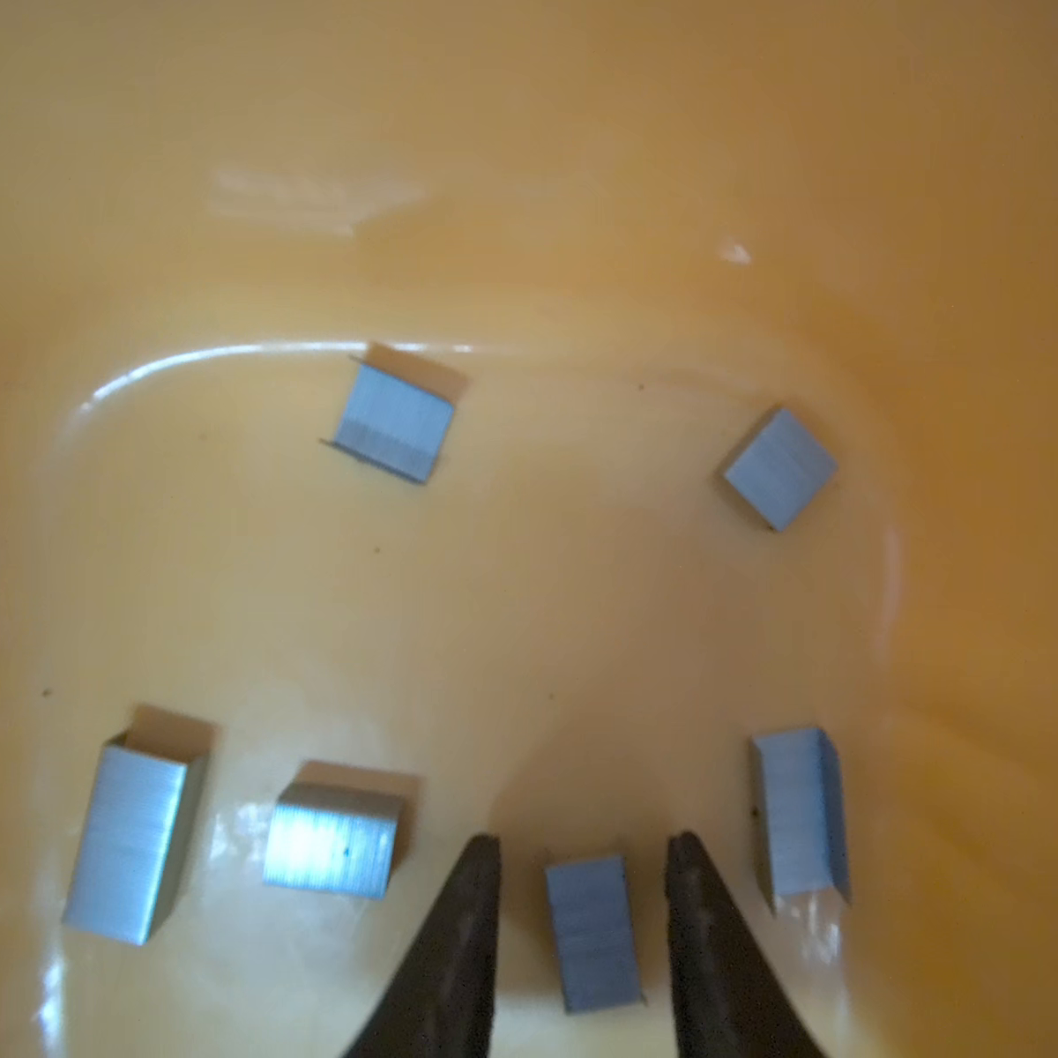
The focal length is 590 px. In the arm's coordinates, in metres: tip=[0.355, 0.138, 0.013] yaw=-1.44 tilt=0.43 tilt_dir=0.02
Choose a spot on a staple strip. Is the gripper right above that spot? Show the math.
Staple strip: at (597, 936)
Where the gripper would land: (574, 868)
Gap right in the image ≈ 0.004 m
Gap up in the image ≈ -0.011 m
Image right, in the arm's axes = (cos(yaw), sin(yaw)) = (cos(-1.44), sin(-1.44)) = (0.130, -0.991)
Image up, in the arm's axes = (-sin(yaw), cos(yaw)) = (0.991, 0.130)
Move = gap right × image right + gap up × image up = 0.004 × (0.130, -0.991) + (-0.011) × (0.991, 0.130) = (-0.010, -0.005) m
Target = tip + move = (0.355, 0.138) + (-0.010, -0.005) = (0.345, 0.133) m
Distance to move = √((-0.010)² + (-0.005)²) = 0.011 m
Lined up (within 0.02 m)? 0.011 < 0.02, so yes
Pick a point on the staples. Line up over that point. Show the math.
Staples: at (394, 420)
Where the gripper would land: (574, 868)
Gap right in the image ≈ -0.027 m
Gap up in the image ≈ 0.066 m
Image right, in the arm's axes = (cos(yaw), sin(yaw)) = (cos(-1.44), sin(-1.44)) = (0.130, -0.991)
Image up, in the arm's axes = (-sin(yaw), cos(yaw)) = (0.991, 0.130)
Move = gap right × image right + gap up × image up = -0.027 × (0.130, -0.991) + 0.066 × (0.991, 0.130) = (0.062, 0.035) m
Target = tip + move = (0.355, 0.138) + (0.062, 0.035) = (0.417, 0.173) m
Distance to move = √(0.062² + 0.035²) = 0.071 m
Lined up before the move (within 0.02 m)? 0.071 ≥ 0.02, so no
